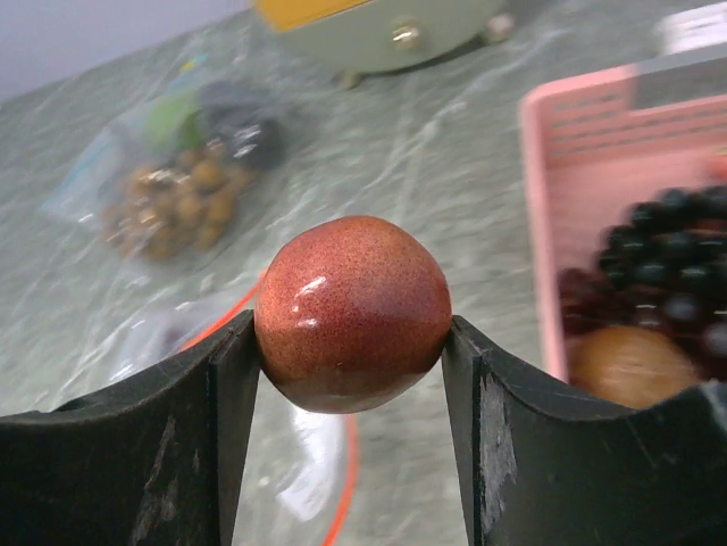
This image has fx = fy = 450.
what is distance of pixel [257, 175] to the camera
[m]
Roughly 0.455 meters from the viewpoint.
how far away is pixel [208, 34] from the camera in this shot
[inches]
Looks like 23.6 inches.
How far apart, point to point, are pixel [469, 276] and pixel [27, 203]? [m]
0.606 meters or so.
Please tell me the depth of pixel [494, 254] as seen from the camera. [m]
Estimated at 0.345 meters.
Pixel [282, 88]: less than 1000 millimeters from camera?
Yep
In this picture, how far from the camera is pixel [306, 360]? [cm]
11.9 centimeters.
